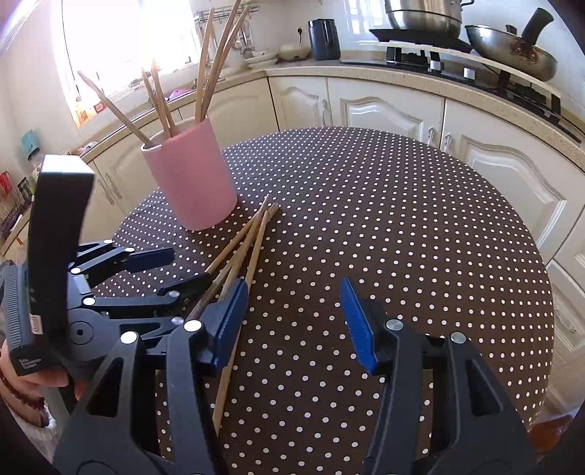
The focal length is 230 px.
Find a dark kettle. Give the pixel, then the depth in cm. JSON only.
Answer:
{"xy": [324, 35], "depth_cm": 74.6}

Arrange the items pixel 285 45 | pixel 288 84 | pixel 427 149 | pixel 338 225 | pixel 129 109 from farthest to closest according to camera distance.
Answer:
1. pixel 285 45
2. pixel 129 109
3. pixel 288 84
4. pixel 427 149
5. pixel 338 225

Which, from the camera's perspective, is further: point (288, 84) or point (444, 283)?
point (288, 84)

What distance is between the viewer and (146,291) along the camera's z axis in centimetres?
18.6

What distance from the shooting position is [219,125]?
2.876 feet

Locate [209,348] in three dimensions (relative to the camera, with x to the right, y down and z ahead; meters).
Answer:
(-0.030, 0.044, 0.067)

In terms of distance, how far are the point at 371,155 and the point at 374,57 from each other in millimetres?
1079

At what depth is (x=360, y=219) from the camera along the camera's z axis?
0.210 metres

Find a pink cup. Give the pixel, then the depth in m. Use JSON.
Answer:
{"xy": [190, 182], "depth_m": 0.198}

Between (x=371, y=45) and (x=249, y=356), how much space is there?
1386mm

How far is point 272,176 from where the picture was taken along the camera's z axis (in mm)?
290

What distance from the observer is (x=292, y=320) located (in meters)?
0.151

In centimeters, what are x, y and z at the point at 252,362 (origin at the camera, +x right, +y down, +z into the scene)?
(-2.8, 9.4, 13.1)

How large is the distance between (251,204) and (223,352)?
19.8 centimetres

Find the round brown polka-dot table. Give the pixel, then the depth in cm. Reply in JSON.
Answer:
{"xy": [402, 219], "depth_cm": 20.1}

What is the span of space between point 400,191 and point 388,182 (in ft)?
0.072

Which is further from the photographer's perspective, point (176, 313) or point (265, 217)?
point (265, 217)

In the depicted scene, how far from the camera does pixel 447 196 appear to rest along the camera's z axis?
0.692ft

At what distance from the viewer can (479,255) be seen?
15.3cm

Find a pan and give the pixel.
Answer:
(512, 44)

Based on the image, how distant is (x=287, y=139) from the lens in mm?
372
